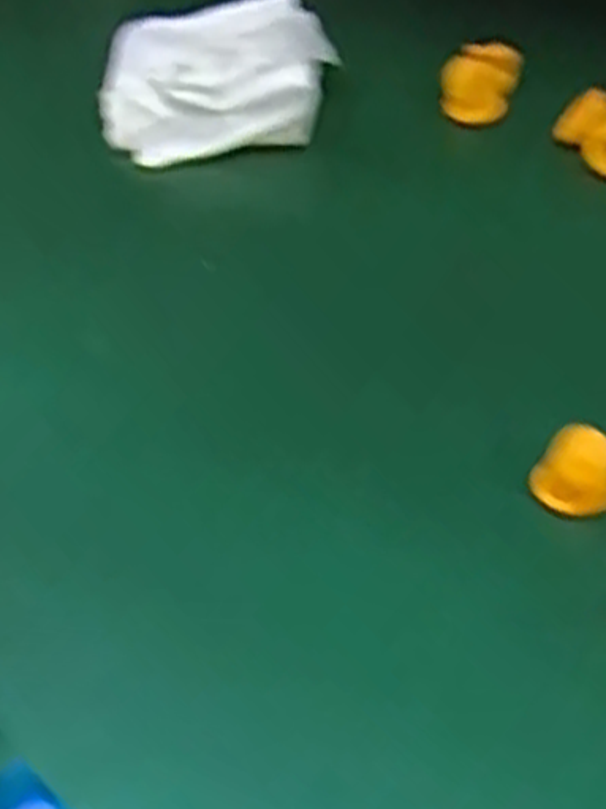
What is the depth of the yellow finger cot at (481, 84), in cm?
45.4
